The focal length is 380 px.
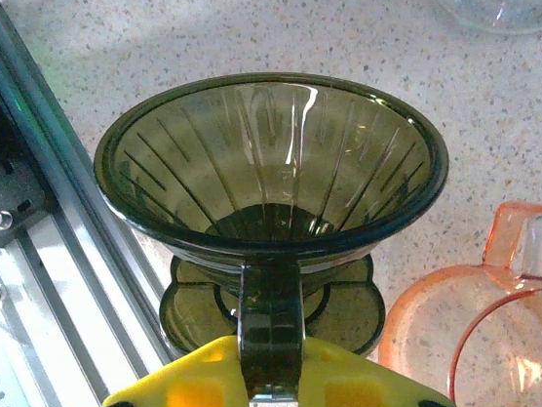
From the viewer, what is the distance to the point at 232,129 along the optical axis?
15.3cm

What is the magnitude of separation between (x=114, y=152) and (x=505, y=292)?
0.218 metres

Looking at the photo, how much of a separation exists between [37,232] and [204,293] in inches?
8.00

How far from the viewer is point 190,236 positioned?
85mm

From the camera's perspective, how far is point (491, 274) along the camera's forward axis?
218 mm

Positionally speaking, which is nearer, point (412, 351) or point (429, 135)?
point (429, 135)

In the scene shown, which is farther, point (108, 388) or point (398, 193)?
point (108, 388)

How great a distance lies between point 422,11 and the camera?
0.864 ft

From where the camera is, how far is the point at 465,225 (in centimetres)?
22.8

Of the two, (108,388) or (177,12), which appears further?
(177,12)

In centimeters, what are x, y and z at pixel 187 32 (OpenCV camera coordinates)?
(-6.2, -12.6, 28.5)

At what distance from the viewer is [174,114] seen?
0.454 ft

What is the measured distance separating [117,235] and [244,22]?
17.6 centimetres

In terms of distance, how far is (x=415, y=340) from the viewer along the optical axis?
21.7cm

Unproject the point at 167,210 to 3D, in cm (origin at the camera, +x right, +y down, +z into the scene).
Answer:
(-3.6, 0.2, 13.1)

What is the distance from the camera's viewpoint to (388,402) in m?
0.062

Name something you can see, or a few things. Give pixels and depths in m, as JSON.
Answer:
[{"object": "orange cup", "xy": [501, 342], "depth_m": 0.210}, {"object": "dripper", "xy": [272, 166], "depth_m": 0.160}]

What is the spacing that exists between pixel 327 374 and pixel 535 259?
201 millimetres
